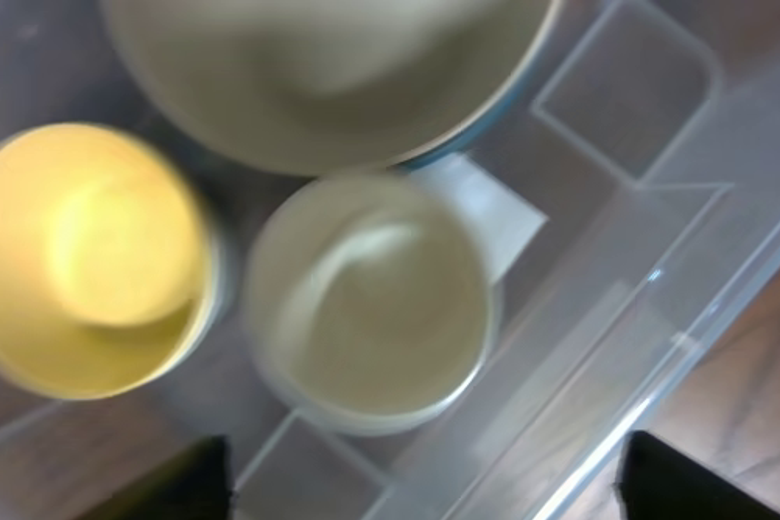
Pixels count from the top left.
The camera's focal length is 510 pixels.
Query: The white bowl at (323, 86) is the target. How far do I shift sideways and vertically to align (inches)?
Result: Left: 1.8 inches, up: 1.9 inches.
Query: The container at (696, 126) is the target. How far do I shift sideways and vertically to align (inches)?
Result: Right: 5.8 inches, up: 1.2 inches.
Query: What's the approach distance from the fingertips to the container at (696, 126) (inches)?
Result: About 7.8 inches.
